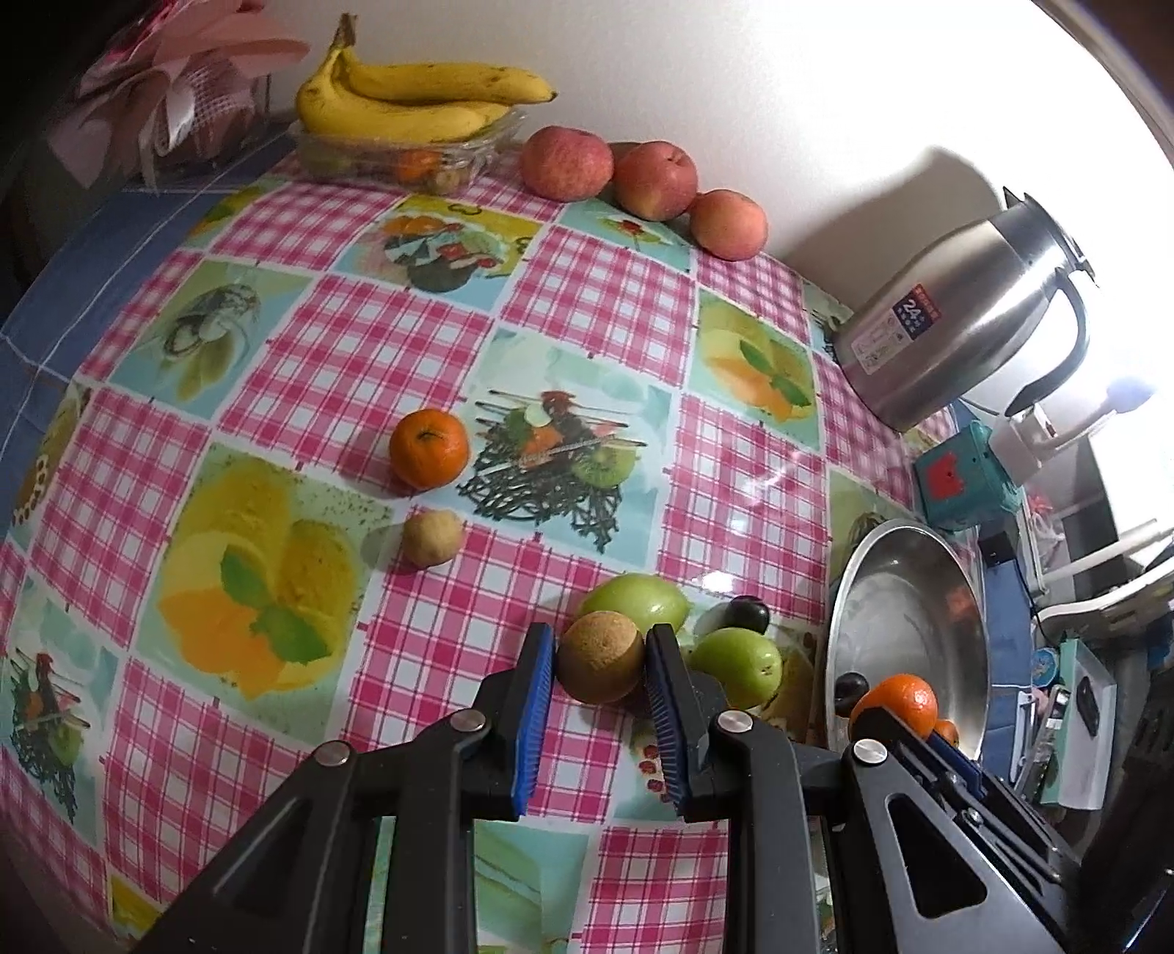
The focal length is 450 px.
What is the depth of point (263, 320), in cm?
19.8
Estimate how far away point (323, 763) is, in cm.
5.7
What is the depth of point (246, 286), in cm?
19.9
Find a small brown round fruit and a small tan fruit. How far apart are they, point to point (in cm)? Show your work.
Small brown round fruit: at (600, 655), depth ≈ 11.3 cm
Small tan fruit: at (434, 538), depth ≈ 17.5 cm
Offset across the image ≈ 7.2 cm
Depth offset = 17.5 - 11.3 = 6.2 cm
Distance = sqrt(offset across the image^2 + depth offset^2) = sqrt(7.2^2 + 6.2^2) = 9.5 cm
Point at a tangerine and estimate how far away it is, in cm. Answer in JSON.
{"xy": [428, 448], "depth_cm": 18.0}
